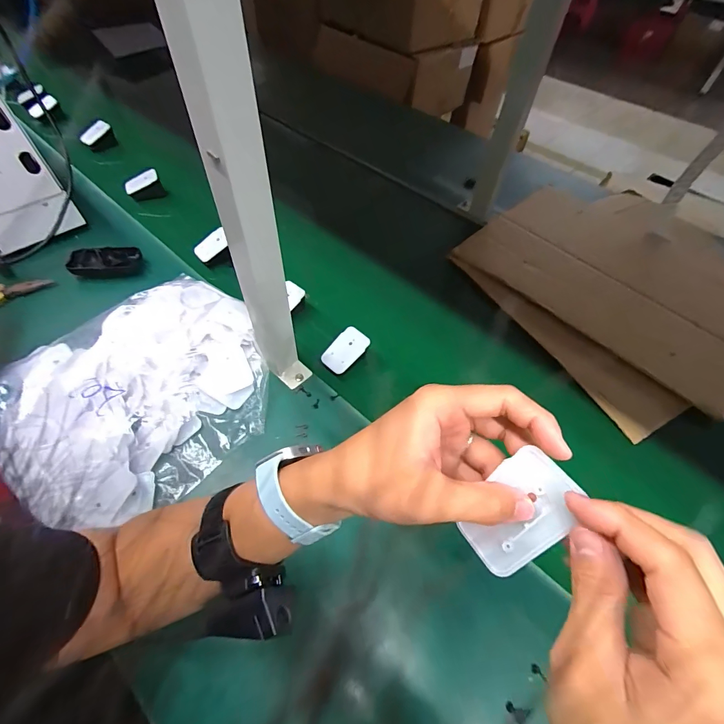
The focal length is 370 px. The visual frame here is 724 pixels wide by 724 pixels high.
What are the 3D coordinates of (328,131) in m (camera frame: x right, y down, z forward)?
(-0.120, -0.832, 1.334)

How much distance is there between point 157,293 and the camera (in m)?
0.547

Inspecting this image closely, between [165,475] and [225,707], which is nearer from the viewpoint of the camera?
[225,707]

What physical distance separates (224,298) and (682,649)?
549mm

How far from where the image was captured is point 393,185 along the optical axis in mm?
834

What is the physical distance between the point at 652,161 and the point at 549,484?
2734mm

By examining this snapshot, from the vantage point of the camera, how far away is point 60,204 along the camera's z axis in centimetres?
68.2

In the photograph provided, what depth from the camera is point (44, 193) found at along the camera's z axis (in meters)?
0.660

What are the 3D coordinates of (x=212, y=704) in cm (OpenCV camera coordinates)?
(-13.4, 30.8, 33.2)

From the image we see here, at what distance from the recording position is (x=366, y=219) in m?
0.844

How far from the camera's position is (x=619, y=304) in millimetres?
592

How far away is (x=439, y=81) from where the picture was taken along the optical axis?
4.321 feet

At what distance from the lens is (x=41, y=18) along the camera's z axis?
2.575 ft

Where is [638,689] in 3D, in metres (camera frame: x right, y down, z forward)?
(0.107, 0.127, 0.143)

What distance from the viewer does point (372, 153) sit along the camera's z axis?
1.357 m

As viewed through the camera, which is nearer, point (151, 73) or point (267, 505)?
point (267, 505)

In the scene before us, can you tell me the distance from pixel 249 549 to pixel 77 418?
0.311 meters

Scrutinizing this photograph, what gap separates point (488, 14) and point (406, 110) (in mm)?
458

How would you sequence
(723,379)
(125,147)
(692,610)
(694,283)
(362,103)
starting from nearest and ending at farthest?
(692,610), (723,379), (694,283), (125,147), (362,103)

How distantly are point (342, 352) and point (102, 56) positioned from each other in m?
1.024

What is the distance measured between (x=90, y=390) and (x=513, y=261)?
0.669m

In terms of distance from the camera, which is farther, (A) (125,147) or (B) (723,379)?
(A) (125,147)

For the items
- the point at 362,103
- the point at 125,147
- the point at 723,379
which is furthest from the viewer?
the point at 362,103
